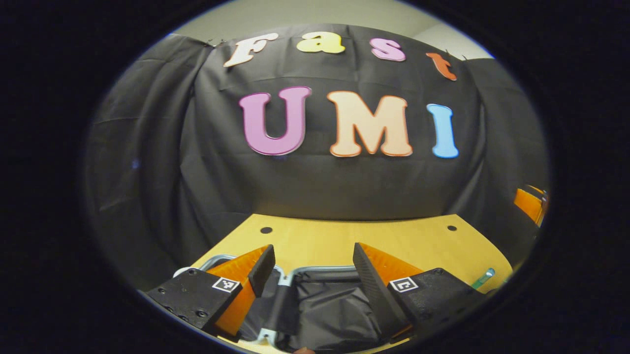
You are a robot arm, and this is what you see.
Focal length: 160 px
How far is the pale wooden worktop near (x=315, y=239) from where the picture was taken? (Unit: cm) 55.6
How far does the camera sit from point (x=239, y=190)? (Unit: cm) 72.5
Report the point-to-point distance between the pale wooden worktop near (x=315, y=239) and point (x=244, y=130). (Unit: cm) 59.3
